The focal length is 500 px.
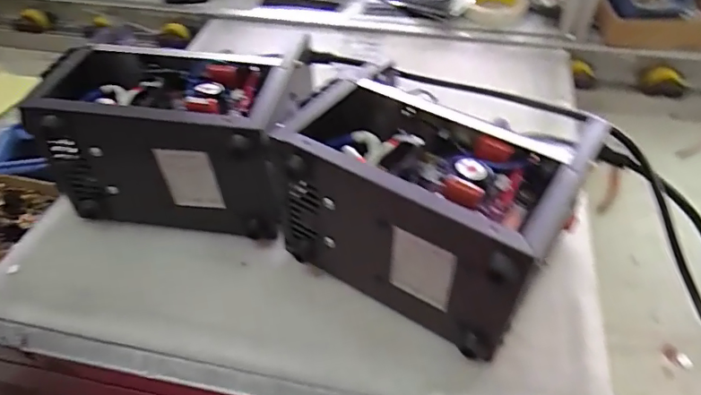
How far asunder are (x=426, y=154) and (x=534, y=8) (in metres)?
0.547

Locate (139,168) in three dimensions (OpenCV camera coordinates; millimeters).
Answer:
(-207, -28, 495)

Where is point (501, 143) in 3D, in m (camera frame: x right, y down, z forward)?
(0.127, -0.045, 0.422)

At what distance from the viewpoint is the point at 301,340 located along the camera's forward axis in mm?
459

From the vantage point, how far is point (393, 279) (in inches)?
17.48

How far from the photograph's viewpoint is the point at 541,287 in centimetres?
48.9

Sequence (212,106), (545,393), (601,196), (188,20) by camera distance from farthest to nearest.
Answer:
1. (188,20)
2. (601,196)
3. (212,106)
4. (545,393)

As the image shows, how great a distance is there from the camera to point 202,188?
0.500 m

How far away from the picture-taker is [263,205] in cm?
50.1

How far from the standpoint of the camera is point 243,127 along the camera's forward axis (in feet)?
1.435

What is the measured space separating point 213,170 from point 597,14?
64.6 cm

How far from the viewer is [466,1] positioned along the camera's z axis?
849mm

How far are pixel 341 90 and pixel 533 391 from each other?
0.316 m

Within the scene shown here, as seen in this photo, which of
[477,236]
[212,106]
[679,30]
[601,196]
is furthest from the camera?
[679,30]

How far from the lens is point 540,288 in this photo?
48.8cm

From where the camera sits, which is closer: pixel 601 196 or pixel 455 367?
pixel 455 367

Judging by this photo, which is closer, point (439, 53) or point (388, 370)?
point (388, 370)

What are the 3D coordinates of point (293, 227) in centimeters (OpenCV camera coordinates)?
(-5.6, 3.0, 49.8)

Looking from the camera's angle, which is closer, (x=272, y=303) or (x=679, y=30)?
(x=272, y=303)

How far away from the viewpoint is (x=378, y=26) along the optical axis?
2.757 feet

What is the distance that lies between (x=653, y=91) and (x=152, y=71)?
721 millimetres

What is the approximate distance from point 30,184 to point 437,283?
1.836 feet

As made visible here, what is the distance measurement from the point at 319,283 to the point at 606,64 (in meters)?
0.596
